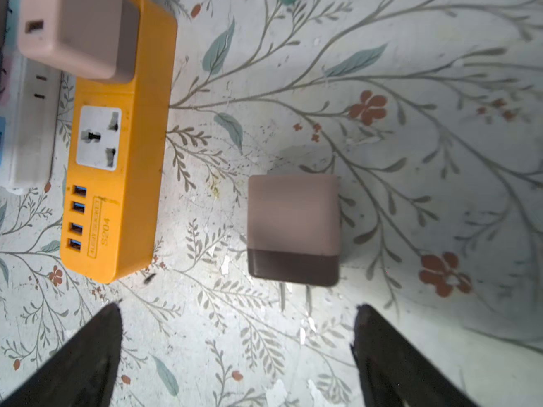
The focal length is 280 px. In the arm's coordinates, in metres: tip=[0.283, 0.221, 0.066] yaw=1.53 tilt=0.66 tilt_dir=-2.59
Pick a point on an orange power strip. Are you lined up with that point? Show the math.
Orange power strip: at (113, 191)
Where the gripper would land if lowered straight down: (270, 289)
Gap right in the picture: about -0.093 m
Gap up in the picture: about 0.039 m
Picture right, in the arm's axes = (cos(yaw), sin(yaw)) = (cos(1.53), sin(1.53)) = (0.041, 0.999)
Picture up, in the arm's axes = (-sin(yaw), cos(yaw)) = (-0.999, 0.041)
Move = gap right * picture right + gap up * picture up = -0.093 * (0.041, 0.999) + 0.039 * (-0.999, 0.041) = (-0.043, -0.091) m
Goal = tip + move = (0.283, 0.221) + (-0.043, -0.091) = (0.240, 0.130) m
Length of the move = sqrt((-0.043)^2 + (-0.091)^2) = 0.101 m
Lined up (within 0.02 m)? 0.101 >= 0.02, so no
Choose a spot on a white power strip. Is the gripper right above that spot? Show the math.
White power strip: at (5, 147)
Where the gripper would land if lowered straight down: (270, 289)
Gap right in the picture: about -0.199 m
Gap up in the picture: about 0.068 m
Picture right, in the arm's axes = (cos(yaw), sin(yaw)) = (cos(1.53), sin(1.53)) = (0.041, 0.999)
Picture up, in the arm's axes = (-sin(yaw), cos(yaw)) = (-0.999, 0.041)
Move = gap right * picture right + gap up * picture up = -0.199 * (0.041, 0.999) + 0.068 * (-0.999, 0.041) = (-0.076, -0.196) m
Goal = tip + move = (0.283, 0.221) + (-0.076, -0.196) = (0.207, 0.025) m
Length of the move = sqrt((-0.076)^2 + (-0.196)^2) = 0.210 m
Lined up (within 0.02 m)? 0.210 >= 0.02, so no
